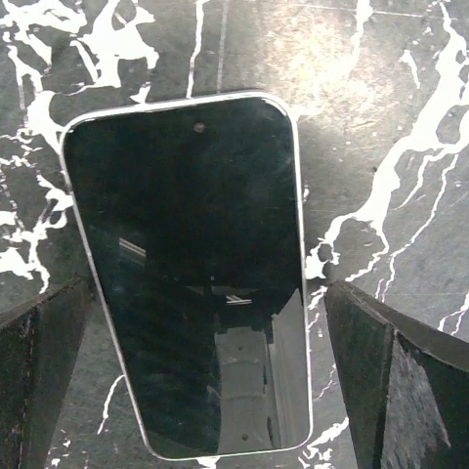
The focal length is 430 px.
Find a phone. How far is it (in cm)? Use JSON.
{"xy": [182, 166], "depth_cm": 13.1}
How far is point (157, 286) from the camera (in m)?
0.147
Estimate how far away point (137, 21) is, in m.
0.120
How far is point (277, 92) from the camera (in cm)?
12.9
